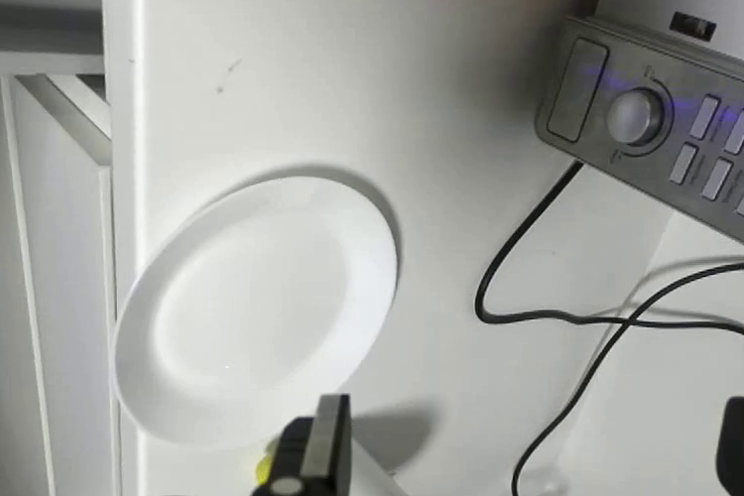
Tell me the distance from the viewpoint to the knob. Use mm. 398
Looking at the knob, how wide is it in mm? 32
The white plate is how far from the camera in mm? 418
